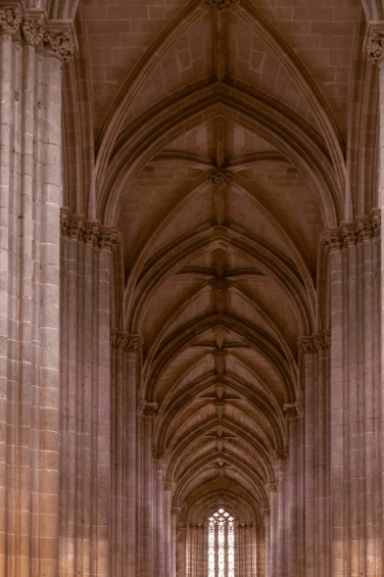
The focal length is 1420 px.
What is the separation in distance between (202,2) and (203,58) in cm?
267

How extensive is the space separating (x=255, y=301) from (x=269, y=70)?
14.8m

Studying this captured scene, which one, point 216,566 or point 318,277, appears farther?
point 216,566

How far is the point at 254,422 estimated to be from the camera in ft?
210

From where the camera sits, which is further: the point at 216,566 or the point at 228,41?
the point at 216,566

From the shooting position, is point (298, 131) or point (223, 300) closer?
point (298, 131)

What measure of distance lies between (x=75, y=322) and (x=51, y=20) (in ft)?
31.6

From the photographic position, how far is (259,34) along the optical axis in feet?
110

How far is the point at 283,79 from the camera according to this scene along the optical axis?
35.0 m

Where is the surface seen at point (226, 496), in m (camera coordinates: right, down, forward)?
(1.92, 11.71, 79.71)

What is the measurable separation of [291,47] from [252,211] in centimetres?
934

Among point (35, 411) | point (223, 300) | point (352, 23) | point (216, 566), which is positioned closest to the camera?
point (35, 411)

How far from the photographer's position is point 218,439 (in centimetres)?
6907

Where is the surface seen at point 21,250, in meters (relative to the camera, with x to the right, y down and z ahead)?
(-2.72, -0.61, 22.84)

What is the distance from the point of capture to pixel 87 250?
33.5m

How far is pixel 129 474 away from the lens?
43.1 meters

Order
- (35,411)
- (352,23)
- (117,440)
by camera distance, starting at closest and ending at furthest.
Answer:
(35,411)
(352,23)
(117,440)

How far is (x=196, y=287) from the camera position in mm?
48012

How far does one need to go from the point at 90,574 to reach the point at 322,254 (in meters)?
14.0

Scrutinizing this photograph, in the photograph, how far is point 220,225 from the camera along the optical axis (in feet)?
141

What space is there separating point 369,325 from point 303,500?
54.8 feet

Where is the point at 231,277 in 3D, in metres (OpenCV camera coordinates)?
(1.32, -0.38, 47.61)

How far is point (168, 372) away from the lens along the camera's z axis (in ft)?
182
